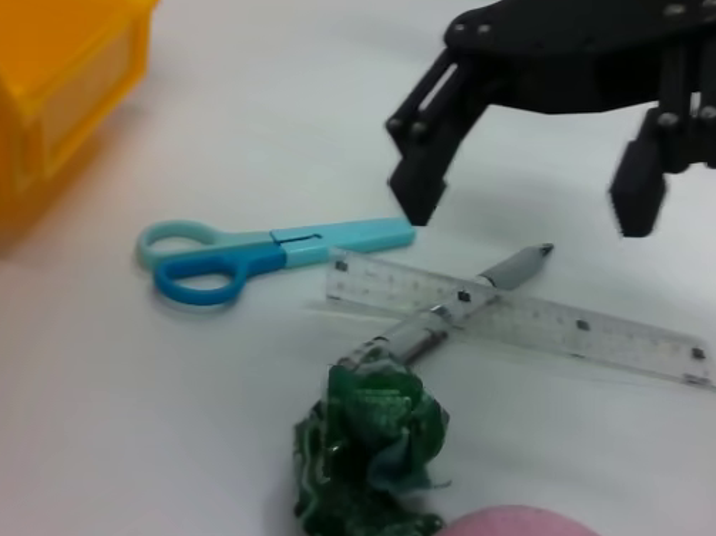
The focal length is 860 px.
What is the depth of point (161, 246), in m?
0.35
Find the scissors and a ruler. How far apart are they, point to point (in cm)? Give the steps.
Scissors: at (239, 256), depth ~ 33.8 cm
Ruler: at (518, 320), depth ~ 34.7 cm
Offset across the image ~ 11.4 cm
Depth offset = 34.7 - 33.8 = 0.9 cm
Distance = sqrt(offset across the image**2 + depth offset**2) = sqrt(11.4**2 + 0.9**2) = 11.4 cm
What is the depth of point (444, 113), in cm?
30.0
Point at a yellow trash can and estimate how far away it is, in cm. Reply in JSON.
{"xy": [19, 31], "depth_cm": 40.2}
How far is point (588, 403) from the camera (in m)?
0.32
